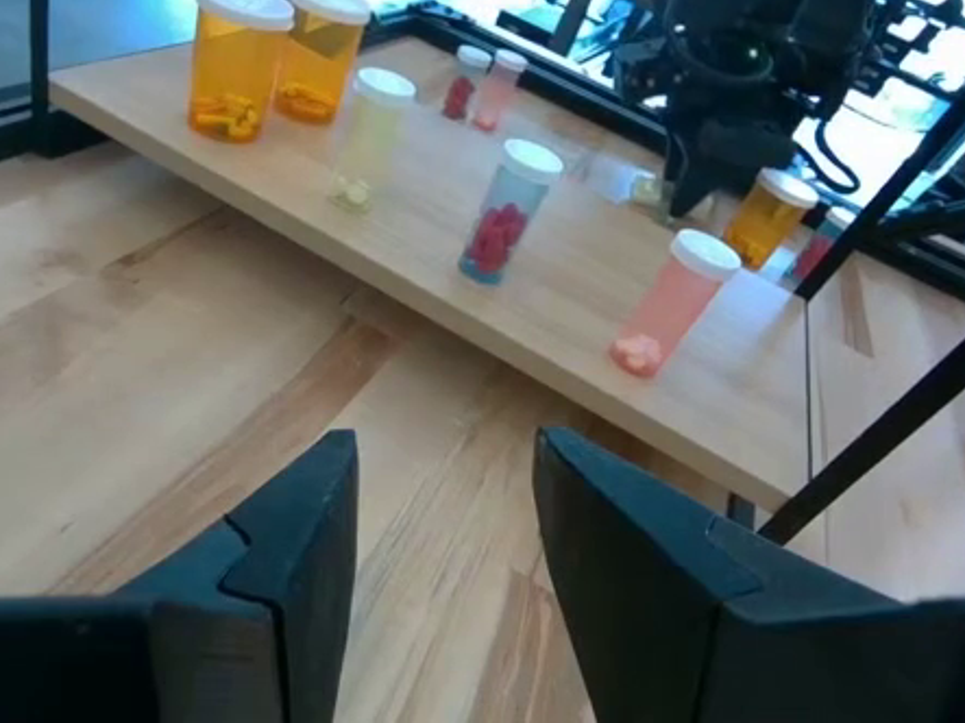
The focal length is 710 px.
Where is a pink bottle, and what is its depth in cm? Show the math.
Pixel: (702, 266)
Endpoints: (619, 365), (716, 239)
Span in the image = sqrt((716 - 619)**2 + (365 - 239)**2) = 159 px
True span ~ 6.4 cm
Distance = focal length * true span / span in the image = 710 * 6.4 / 159 = 28.6 cm
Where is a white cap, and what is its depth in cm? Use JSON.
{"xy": [240, 3], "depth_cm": 31.7}
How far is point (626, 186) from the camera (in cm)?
61.2
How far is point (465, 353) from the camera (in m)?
0.353
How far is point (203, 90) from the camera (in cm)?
34.0
